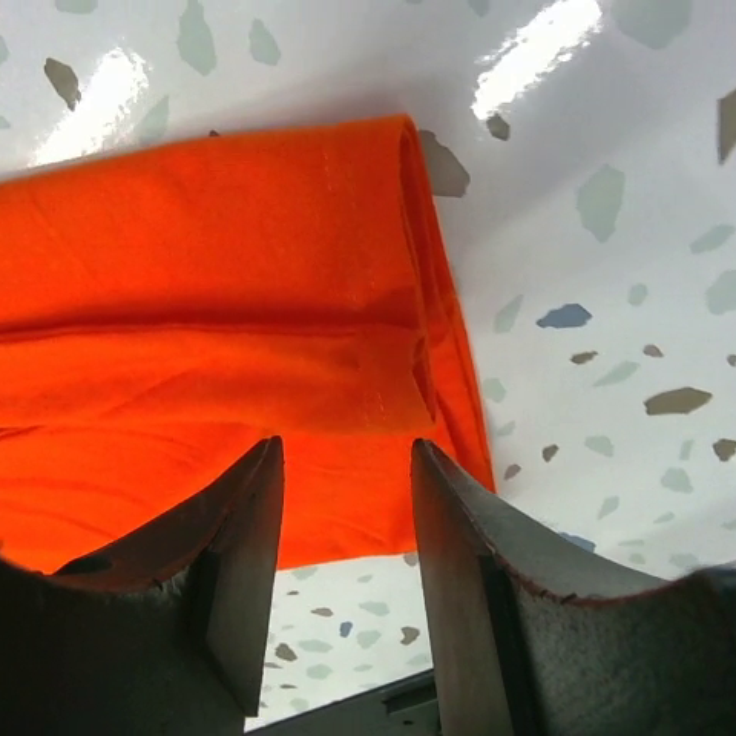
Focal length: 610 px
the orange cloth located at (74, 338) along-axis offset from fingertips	2 in
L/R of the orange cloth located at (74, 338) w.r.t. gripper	left
